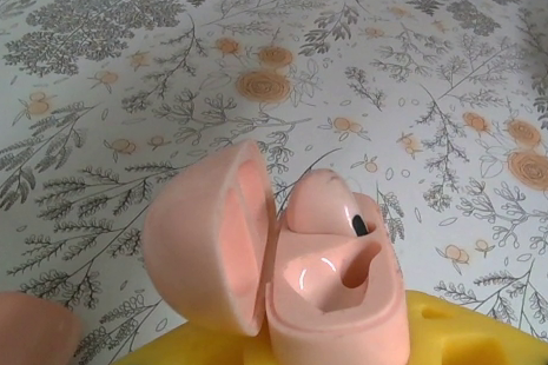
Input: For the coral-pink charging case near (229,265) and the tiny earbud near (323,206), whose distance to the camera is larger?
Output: The tiny earbud
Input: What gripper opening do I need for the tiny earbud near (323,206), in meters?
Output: Approximately 0.012 m
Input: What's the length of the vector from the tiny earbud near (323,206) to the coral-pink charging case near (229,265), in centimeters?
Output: Approximately 2.6 cm
